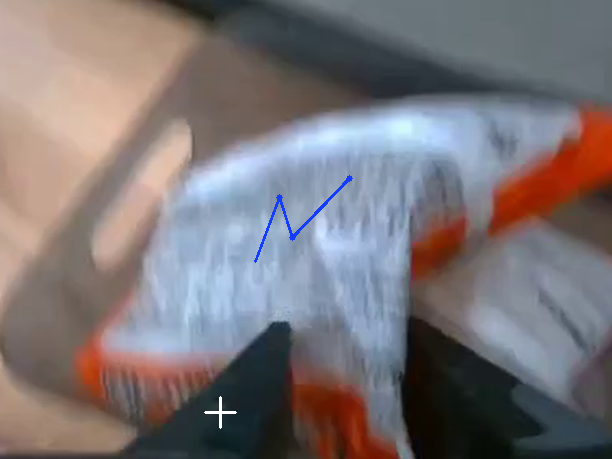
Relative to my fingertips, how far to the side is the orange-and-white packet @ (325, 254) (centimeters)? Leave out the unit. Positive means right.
-0.3
